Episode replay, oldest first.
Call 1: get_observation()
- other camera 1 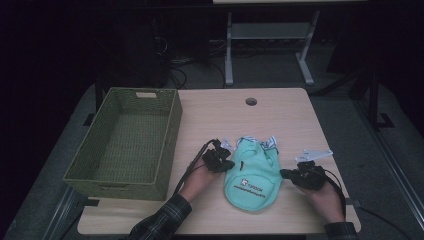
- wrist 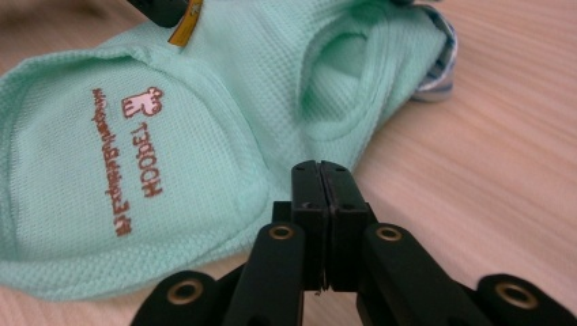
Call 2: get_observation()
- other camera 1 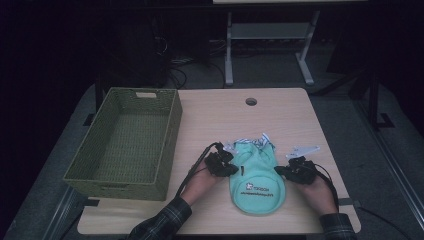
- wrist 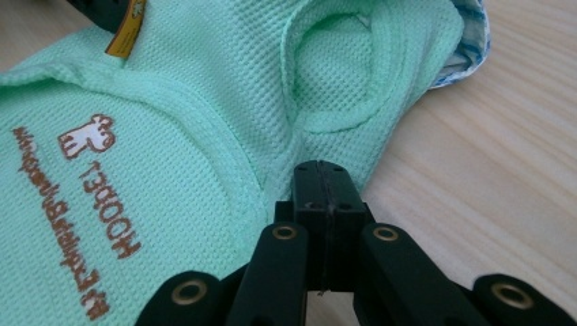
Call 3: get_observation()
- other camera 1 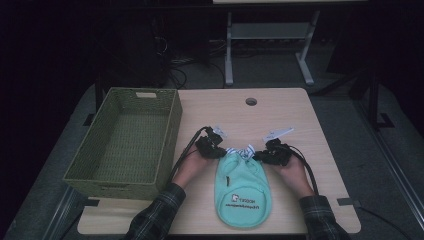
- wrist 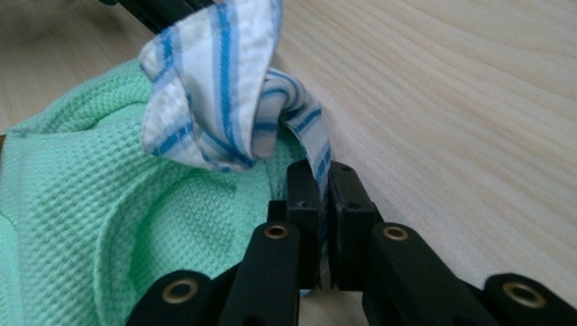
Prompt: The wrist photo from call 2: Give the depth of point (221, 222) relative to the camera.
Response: Maybe 9.3 cm.

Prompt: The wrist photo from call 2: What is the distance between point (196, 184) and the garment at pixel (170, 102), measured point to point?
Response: Estimated: 3.9 cm.

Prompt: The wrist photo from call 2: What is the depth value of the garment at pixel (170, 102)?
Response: Roughly 11.6 cm.

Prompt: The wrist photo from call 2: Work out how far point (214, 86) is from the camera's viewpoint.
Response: I'd say 11.1 cm.

